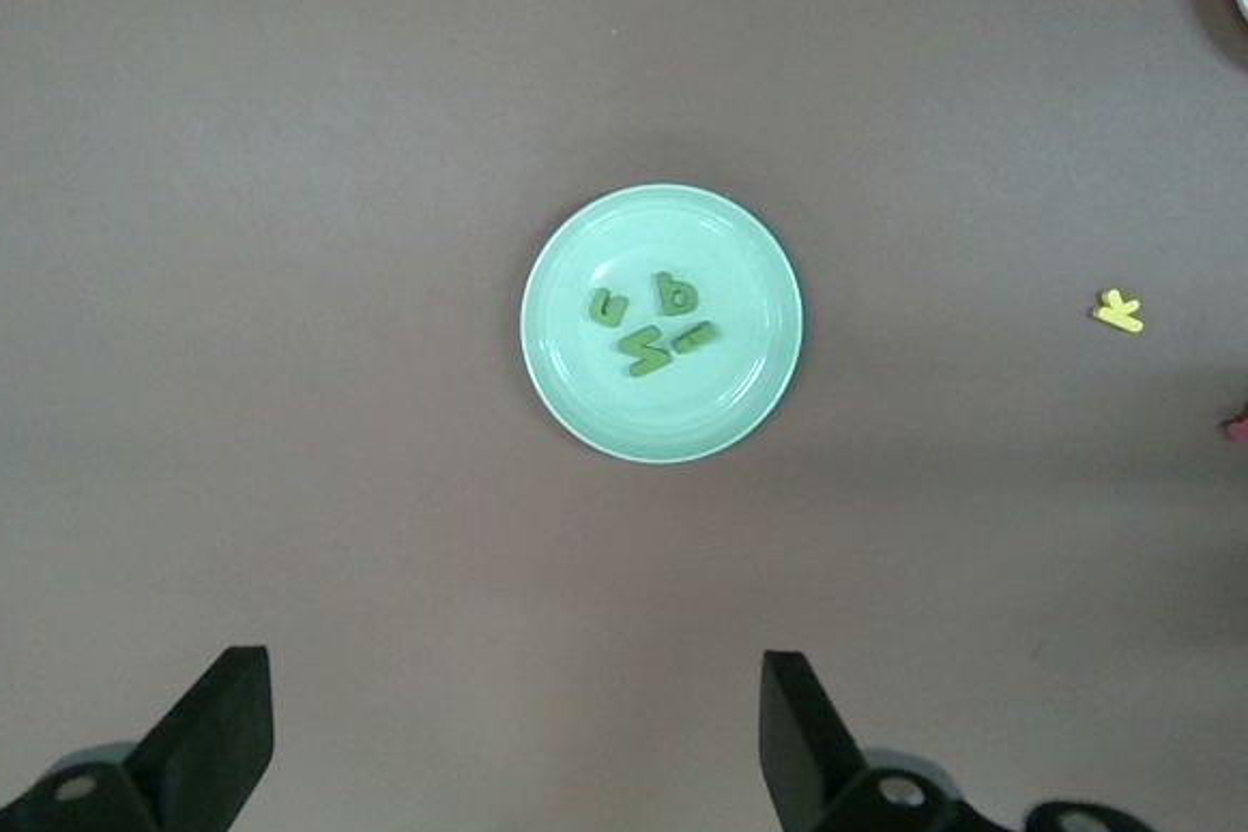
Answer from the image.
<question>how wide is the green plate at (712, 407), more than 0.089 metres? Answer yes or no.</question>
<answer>Yes.</answer>
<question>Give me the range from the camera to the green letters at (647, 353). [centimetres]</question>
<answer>61.6 centimetres.</answer>
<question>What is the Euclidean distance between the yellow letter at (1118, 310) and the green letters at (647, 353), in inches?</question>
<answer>13.3 inches.</answer>
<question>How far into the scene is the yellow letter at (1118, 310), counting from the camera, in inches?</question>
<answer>23.3 inches.</answer>
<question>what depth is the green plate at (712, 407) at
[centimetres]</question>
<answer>62.0 centimetres.</answer>
